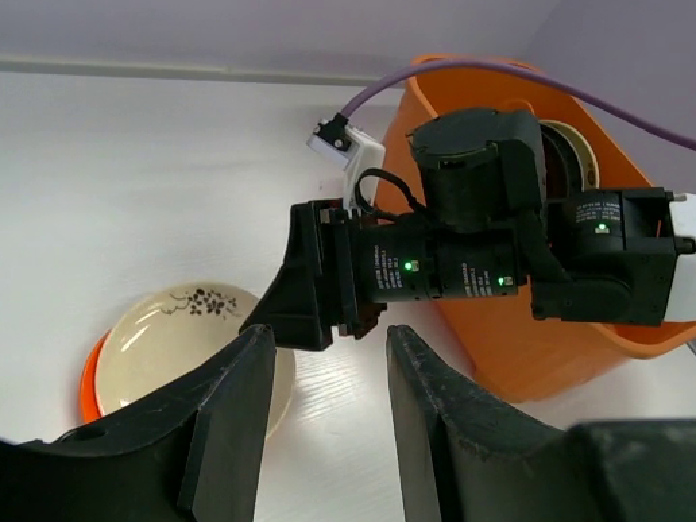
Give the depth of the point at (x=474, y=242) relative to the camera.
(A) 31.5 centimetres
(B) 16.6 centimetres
(A)
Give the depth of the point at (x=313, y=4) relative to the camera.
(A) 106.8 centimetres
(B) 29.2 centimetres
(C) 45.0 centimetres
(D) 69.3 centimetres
(D)
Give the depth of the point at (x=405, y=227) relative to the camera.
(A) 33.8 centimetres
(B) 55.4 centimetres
(A)
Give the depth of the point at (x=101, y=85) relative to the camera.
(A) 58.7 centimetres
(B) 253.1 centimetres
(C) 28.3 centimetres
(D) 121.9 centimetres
(A)
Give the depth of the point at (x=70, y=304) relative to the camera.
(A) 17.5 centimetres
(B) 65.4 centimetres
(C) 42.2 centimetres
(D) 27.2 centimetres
(C)
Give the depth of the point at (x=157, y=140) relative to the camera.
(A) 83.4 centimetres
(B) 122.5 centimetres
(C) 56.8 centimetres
(C)
